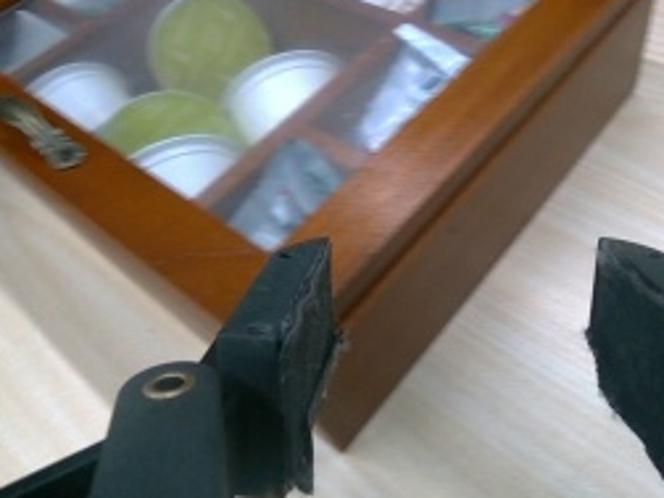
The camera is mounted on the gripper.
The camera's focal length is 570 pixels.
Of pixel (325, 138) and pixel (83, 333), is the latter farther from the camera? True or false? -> True
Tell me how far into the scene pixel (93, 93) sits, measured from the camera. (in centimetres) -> 22.6 cm
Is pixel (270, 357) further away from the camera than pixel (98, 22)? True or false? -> False
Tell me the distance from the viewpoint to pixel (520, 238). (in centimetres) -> 20.4 cm
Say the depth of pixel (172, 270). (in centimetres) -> 15.2 cm
